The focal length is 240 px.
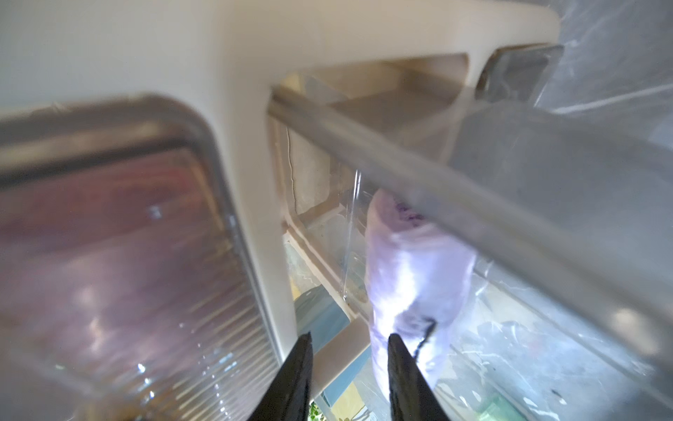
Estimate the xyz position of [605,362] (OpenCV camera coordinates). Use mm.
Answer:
(168, 90, 152)

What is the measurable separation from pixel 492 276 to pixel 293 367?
0.586 feet

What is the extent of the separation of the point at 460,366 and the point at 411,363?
0.243 metres

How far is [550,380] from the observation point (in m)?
0.185

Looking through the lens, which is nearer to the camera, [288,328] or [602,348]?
[288,328]

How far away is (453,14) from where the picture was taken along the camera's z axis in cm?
6.5

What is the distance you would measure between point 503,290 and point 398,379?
0.530 feet

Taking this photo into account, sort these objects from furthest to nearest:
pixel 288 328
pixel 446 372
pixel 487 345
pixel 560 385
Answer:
pixel 446 372, pixel 487 345, pixel 560 385, pixel 288 328

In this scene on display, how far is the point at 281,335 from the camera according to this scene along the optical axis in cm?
10.2

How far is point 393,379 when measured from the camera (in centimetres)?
7.7

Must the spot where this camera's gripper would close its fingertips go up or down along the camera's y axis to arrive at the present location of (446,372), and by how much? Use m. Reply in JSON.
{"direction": "down", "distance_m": 0.129}

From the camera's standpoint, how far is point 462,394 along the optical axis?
0.911 feet

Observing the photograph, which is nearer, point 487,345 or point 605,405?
point 605,405

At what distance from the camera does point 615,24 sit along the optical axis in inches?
4.01

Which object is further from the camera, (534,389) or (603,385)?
(534,389)

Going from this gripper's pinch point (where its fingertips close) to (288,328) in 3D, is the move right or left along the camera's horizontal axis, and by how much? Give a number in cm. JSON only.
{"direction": "left", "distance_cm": 2.4}

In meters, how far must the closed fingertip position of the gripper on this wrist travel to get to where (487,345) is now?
0.195

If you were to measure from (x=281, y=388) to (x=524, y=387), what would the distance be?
0.244 m

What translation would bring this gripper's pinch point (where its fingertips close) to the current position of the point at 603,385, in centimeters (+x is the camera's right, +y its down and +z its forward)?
(17.3, 5.8, 6.3)

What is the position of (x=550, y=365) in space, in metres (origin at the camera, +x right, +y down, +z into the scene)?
(0.158, 0.110, 0.181)

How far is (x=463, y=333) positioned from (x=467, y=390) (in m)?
0.081

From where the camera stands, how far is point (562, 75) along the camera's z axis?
0.120m

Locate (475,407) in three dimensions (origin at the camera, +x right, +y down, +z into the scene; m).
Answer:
(0.149, 0.207, 0.268)

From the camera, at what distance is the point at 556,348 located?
17.3 centimetres

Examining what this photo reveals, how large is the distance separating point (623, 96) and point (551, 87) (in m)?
0.028

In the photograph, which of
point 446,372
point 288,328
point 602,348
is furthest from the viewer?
point 446,372

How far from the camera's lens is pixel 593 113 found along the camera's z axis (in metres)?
0.116
